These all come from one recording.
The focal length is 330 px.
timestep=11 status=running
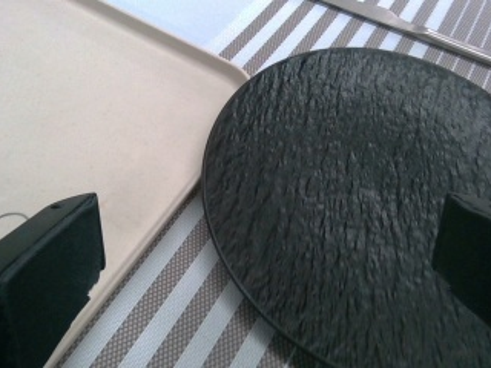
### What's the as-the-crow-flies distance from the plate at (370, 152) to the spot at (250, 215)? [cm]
Around 9.0 cm.

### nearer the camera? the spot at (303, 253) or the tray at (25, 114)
The spot at (303, 253), by the look of it.

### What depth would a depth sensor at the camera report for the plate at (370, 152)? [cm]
The camera is 21.3 cm from the plate at (370, 152).

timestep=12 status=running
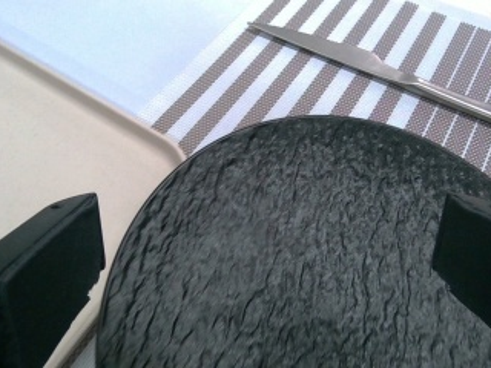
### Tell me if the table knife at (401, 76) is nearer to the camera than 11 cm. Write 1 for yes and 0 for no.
0

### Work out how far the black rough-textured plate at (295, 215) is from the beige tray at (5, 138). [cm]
That's roughly 18.7 cm.

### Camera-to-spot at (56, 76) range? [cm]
Maybe 21.8 cm.

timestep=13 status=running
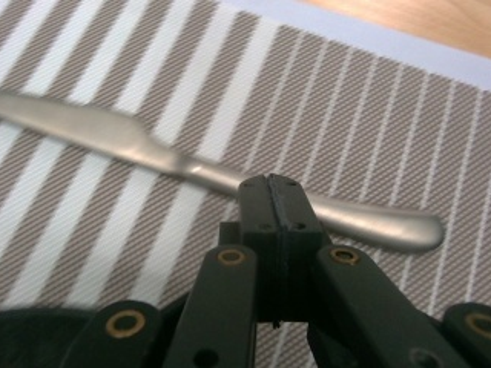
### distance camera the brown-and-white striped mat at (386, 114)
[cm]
Roughly 15.6 cm.

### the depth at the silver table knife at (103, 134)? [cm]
About 14.7 cm from the camera.

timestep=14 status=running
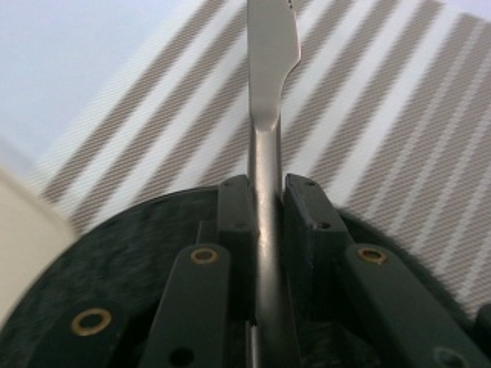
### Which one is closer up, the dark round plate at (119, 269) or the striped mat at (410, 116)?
That's the dark round plate.

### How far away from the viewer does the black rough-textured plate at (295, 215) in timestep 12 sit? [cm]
Maybe 17.2 cm.

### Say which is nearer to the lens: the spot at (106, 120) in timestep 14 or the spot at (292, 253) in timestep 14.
The spot at (292, 253) in timestep 14 is in front.

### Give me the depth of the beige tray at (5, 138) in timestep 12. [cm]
Around 20.6 cm.

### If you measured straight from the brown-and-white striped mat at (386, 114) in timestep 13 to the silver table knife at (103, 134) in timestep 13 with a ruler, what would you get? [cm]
Somewhere around 12.9 cm.

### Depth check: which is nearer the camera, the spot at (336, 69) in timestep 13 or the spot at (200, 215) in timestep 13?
The spot at (200, 215) in timestep 13 sits closer.

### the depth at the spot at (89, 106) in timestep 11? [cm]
Its depth is about 23.0 cm.

